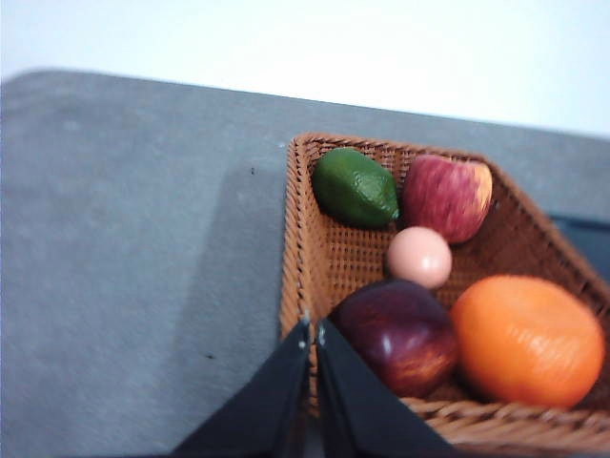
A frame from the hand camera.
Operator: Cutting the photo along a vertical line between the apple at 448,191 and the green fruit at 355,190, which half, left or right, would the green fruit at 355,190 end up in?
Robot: left
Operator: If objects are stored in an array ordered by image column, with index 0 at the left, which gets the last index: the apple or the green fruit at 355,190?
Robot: the apple
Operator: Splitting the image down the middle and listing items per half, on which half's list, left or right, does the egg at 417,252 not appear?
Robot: left
